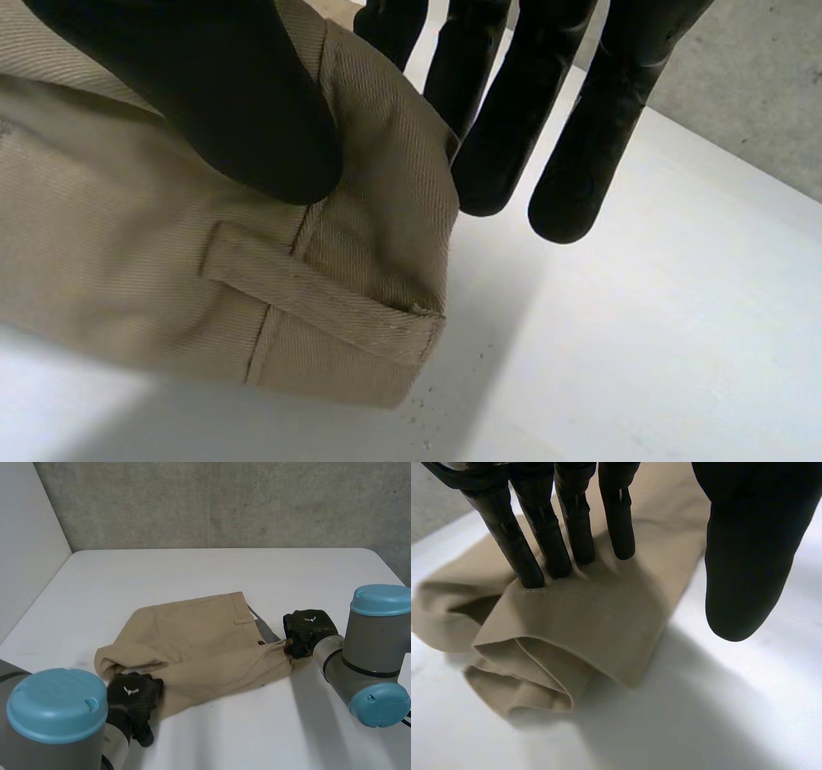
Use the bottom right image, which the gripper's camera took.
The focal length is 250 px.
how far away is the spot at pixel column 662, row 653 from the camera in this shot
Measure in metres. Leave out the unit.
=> 0.183
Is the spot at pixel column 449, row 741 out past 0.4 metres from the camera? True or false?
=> False.
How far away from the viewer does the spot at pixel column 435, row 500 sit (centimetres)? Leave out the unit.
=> 62.5
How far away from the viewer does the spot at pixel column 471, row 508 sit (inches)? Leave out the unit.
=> 26.3
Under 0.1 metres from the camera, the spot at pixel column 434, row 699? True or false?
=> False.
